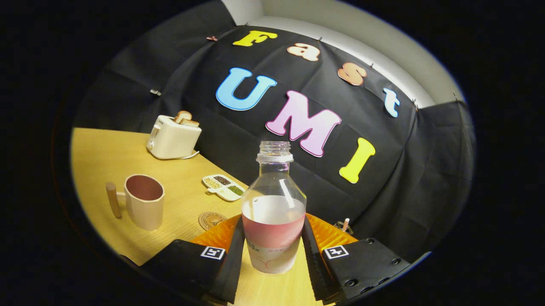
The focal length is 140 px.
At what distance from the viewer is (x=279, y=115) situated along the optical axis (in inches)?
27.53

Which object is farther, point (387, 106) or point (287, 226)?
point (387, 106)

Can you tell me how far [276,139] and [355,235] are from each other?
867mm

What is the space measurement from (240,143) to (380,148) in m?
0.85

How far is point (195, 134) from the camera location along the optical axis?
1.758 feet

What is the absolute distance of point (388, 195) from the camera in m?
0.66

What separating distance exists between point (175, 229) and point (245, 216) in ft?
0.75

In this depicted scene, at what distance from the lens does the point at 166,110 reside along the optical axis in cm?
70.8

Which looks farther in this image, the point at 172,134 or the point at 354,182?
the point at 354,182

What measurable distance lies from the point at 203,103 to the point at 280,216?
0.87m

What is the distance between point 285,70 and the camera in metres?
0.69

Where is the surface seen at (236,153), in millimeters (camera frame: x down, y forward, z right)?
(-32, 713, -213)

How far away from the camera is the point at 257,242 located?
0.337 feet

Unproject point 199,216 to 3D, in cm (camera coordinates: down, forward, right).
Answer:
(15.9, 27.1, -18.6)

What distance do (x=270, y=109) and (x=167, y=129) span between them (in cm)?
51.7

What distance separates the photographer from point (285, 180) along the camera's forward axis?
11.1cm

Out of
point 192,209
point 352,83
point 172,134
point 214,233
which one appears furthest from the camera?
point 352,83

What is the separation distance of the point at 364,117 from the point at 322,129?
32.5 cm

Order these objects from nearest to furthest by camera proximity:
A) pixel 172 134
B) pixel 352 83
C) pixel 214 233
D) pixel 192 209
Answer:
pixel 214 233, pixel 192 209, pixel 172 134, pixel 352 83

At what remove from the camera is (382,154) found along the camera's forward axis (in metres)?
0.71

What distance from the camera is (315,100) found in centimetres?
70.1

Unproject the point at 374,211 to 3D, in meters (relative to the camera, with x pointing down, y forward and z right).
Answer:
(0.391, 0.682, 0.630)

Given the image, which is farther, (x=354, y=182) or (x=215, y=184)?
(x=354, y=182)
